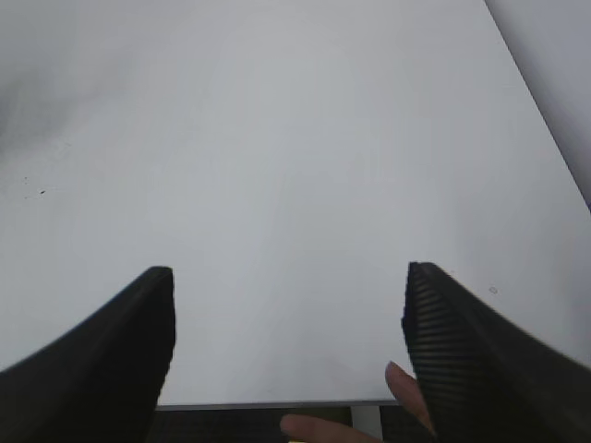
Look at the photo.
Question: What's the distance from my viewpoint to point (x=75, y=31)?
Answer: 54.7 cm or so.

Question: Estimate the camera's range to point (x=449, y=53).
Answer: Depth: 56.1 cm.

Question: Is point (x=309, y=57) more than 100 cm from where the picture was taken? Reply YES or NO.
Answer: NO

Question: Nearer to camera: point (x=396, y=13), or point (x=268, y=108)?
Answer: The closer one is point (x=268, y=108).

